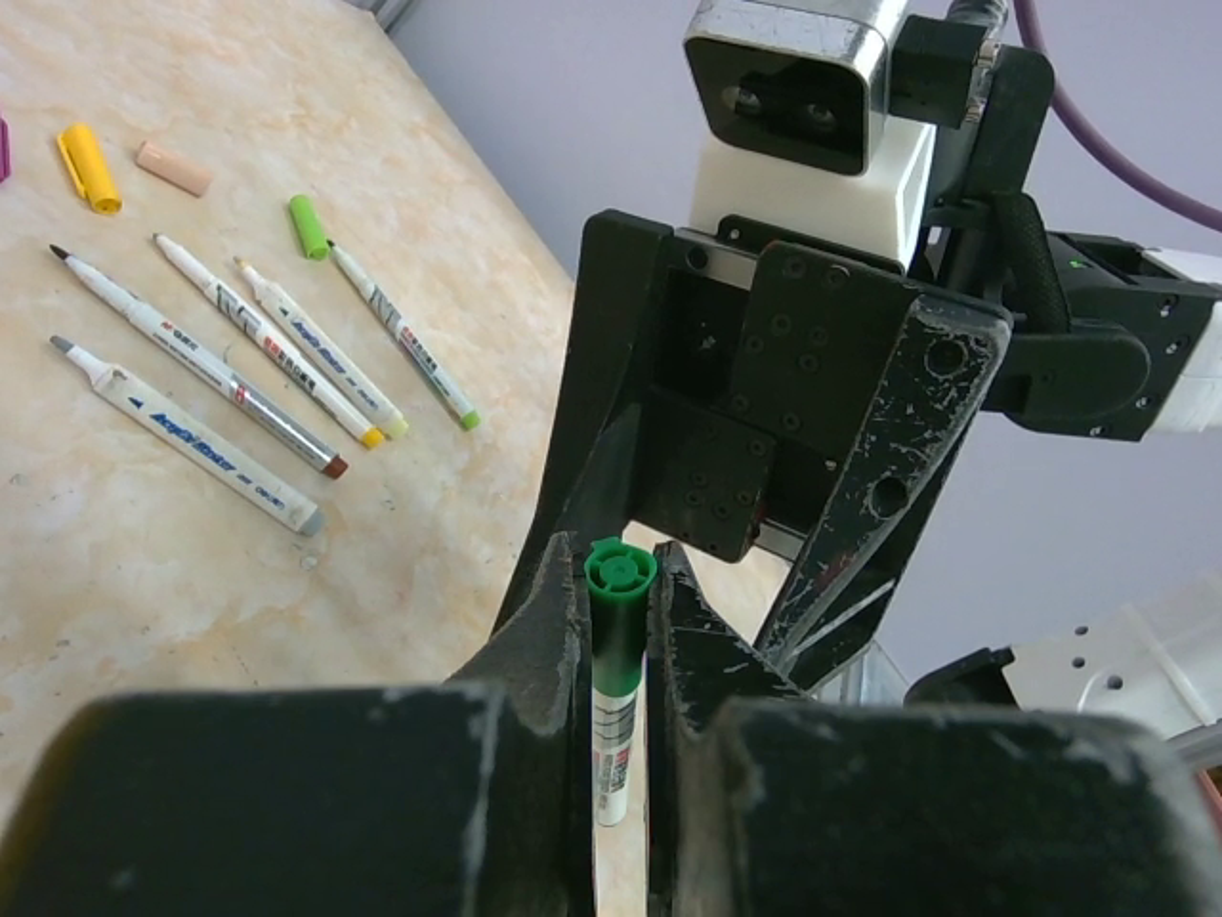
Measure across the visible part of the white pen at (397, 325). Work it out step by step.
Actual size ≈ 13.4 cm
Opposite edges: (330, 239), (475, 425)
Apparent size = sqrt((475 - 330)^2 + (425 - 239)^2) = 236 px
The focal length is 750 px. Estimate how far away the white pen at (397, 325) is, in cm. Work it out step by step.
Depth = focal length * actual size / apparent size = 750 * 13.4 / 236 = 42.6 cm
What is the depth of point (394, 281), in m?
0.459
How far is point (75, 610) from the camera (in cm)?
21.9
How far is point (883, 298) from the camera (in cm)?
17.5
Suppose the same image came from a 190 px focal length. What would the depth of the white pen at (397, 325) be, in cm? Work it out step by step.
Depth = focal length * actual size / apparent size = 190 * 13.4 / 236 = 10.8 cm
